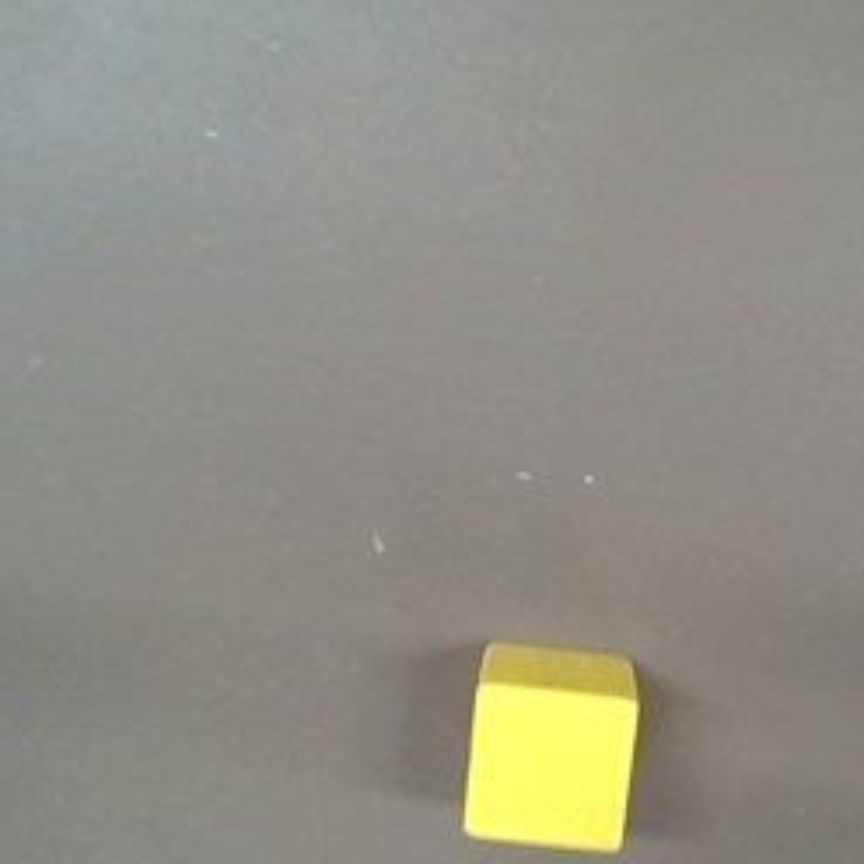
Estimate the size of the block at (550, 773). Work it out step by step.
Real size: about 6.4 cm
Edges: (544, 849), (562, 647)
Size in pixels = sqrt((562 - 544)^2 + (849 - 647)^2) = 203 px
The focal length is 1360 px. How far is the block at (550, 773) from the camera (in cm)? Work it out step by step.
Distance = focal length * real size / size in pixels = 1360 * 6.4 / 203 = 42.9 cm
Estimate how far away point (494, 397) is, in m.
0.445
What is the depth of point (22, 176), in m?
0.440
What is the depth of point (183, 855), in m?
0.474
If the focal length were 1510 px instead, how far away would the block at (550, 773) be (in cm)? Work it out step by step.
Distance = focal length * real size / size in pixels = 1510 * 6.4 / 203 = 47.6 cm
